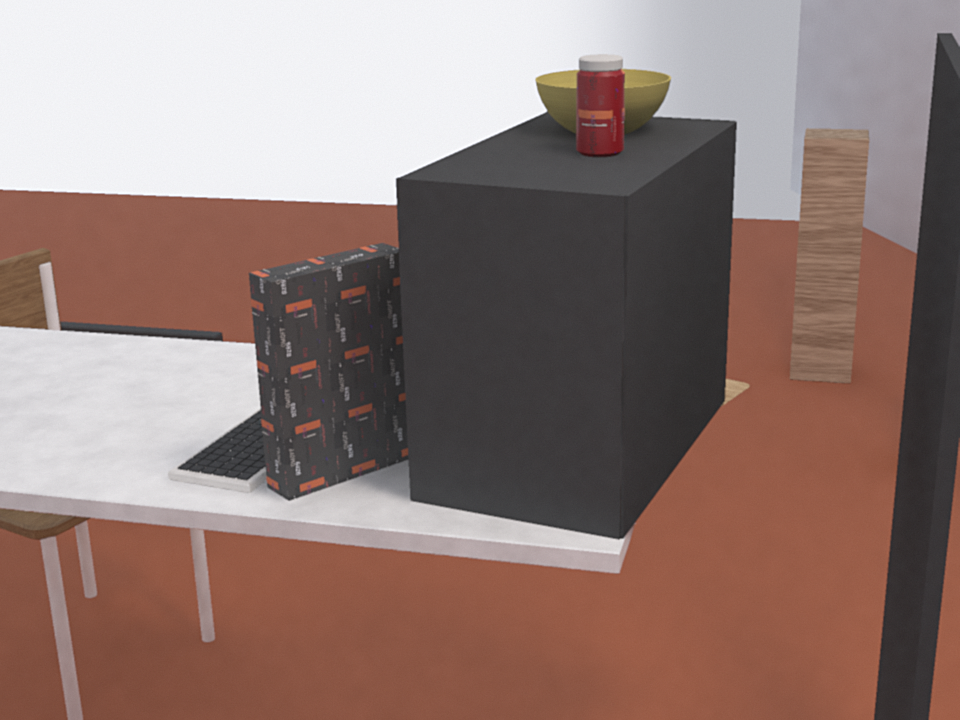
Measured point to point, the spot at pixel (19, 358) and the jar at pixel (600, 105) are four feet apart.
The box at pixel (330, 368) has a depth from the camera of six feet.
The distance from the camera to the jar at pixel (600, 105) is five feet.
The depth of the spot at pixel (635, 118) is six feet.
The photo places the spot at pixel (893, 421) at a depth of thirteen feet.
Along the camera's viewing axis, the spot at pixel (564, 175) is five feet out.
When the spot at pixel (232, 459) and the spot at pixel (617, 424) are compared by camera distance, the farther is the spot at pixel (232, 459).
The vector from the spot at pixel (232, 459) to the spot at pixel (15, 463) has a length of one foot.
